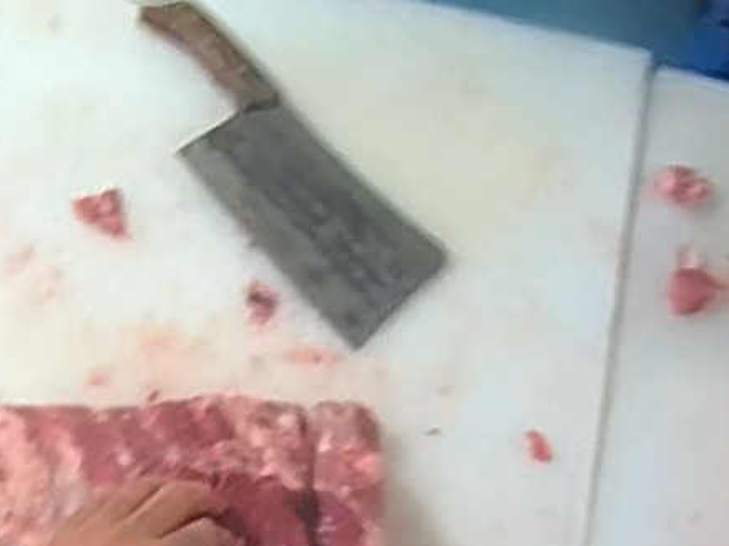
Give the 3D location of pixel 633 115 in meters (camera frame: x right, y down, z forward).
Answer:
(0.214, -0.124, 0.910)

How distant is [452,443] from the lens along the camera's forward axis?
74.4cm

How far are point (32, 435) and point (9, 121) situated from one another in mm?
290

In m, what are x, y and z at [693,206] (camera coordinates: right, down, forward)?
(0.250, -0.047, 0.863)

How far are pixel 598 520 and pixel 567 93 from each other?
362mm

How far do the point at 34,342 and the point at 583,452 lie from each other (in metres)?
0.405

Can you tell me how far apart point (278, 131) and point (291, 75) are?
0.056 meters

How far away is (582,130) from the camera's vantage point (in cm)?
88.8

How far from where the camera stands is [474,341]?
2.579 ft

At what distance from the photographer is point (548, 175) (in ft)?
2.829

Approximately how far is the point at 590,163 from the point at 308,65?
0.785 feet

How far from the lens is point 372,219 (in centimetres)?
80.3

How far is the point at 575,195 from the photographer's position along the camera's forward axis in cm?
85.7

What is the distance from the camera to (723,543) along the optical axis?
2.427 ft

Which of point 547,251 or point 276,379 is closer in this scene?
point 276,379

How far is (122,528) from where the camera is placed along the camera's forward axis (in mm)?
528

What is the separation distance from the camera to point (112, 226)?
2.569ft

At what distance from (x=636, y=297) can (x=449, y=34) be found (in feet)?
0.910

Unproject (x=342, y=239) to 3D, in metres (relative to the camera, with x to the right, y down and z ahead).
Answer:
(-0.020, -0.023, 0.792)
